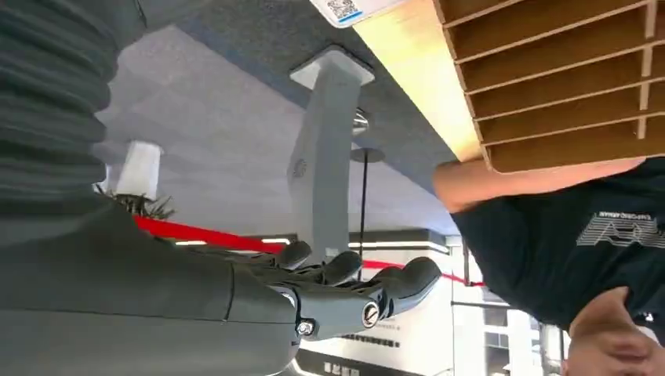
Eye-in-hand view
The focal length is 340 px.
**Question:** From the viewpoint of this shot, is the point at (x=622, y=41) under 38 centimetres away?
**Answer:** yes

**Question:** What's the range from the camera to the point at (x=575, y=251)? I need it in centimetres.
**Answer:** It's about 74.4 centimetres away.

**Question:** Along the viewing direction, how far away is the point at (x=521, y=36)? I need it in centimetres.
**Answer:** The depth is 20.2 centimetres.

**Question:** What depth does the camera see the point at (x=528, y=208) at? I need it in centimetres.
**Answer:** That's 77.6 centimetres.

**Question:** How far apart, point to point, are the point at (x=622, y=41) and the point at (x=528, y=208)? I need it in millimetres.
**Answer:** Estimated: 665 millimetres.

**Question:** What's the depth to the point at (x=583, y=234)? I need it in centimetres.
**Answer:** Around 74.6 centimetres.

